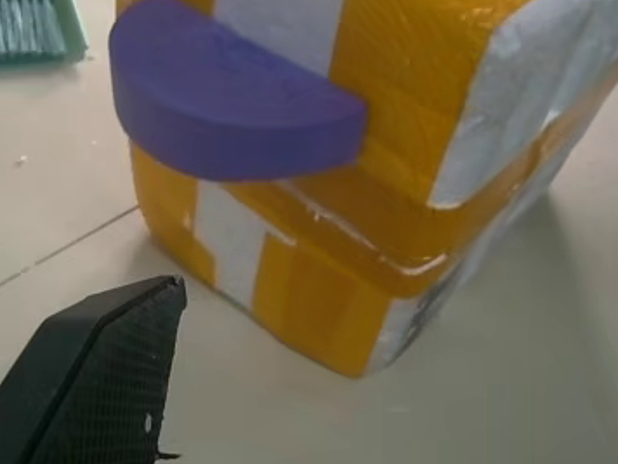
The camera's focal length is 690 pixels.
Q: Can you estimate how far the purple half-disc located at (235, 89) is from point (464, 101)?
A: approximately 6.9 cm
